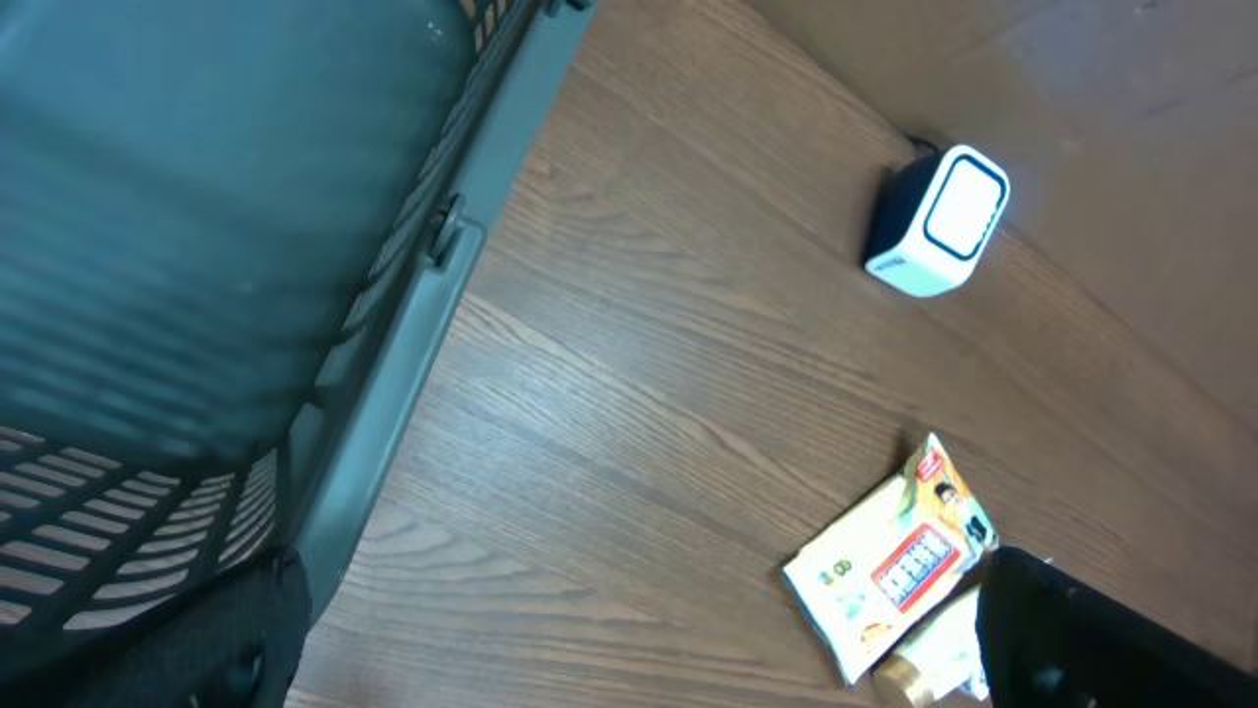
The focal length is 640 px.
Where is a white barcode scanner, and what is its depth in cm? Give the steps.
Position in the image: (946, 197)
Endpoints: (899, 289), (970, 146)
Apparent size = sqrt((970 - 899)^2 + (289 - 146)^2) = 160 px
Real size: about 14.2 cm
Distance from the camera = focal length * real size / apparent size = 640 * 14.2 / 160 = 56.8 cm
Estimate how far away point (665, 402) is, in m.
0.530
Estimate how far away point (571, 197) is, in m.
0.510
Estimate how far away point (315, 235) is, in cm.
40.3
